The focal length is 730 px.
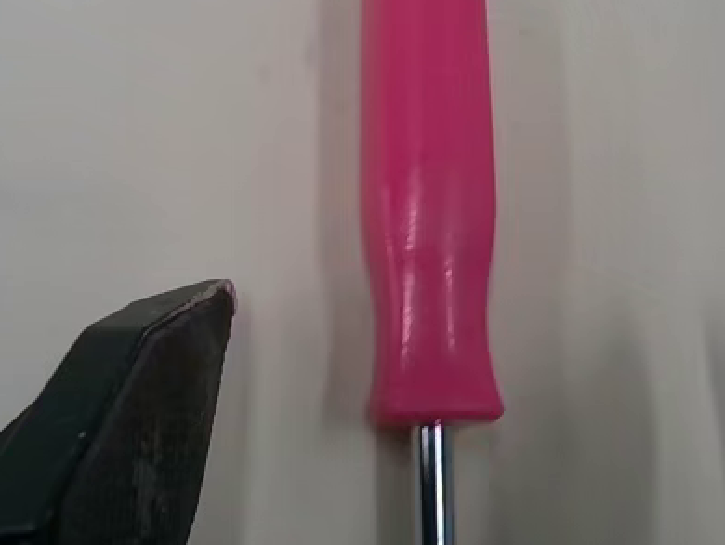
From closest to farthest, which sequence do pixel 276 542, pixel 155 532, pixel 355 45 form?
pixel 155 532, pixel 276 542, pixel 355 45

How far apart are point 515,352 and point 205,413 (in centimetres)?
4.8

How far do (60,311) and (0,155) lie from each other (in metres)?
0.027

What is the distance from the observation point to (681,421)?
0.366 feet

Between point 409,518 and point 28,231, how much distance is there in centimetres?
6.9

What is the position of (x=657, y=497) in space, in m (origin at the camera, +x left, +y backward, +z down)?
(-0.045, -0.108, 0.034)

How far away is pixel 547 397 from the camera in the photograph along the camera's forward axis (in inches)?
4.36

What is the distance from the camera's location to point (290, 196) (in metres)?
0.117

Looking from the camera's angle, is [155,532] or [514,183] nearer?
[155,532]

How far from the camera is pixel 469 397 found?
0.098 meters

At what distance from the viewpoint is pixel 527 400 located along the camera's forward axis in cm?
11.0

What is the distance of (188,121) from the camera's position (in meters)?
0.119

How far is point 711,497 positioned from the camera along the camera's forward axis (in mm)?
108

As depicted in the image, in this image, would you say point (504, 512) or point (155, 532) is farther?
point (504, 512)

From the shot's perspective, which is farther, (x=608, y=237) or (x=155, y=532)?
(x=608, y=237)

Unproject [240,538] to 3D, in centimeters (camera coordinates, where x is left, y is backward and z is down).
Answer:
(1.6, -10.2, 3.6)

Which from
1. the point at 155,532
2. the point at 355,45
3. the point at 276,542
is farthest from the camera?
the point at 355,45

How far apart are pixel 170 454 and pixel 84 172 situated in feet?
0.179

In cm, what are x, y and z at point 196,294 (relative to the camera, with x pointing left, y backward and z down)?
(2.1, -9.4, 0.3)

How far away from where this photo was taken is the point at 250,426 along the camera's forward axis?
0.106m

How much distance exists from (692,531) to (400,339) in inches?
2.11

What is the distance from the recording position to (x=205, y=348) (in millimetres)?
92

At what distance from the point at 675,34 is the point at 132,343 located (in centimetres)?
11.5
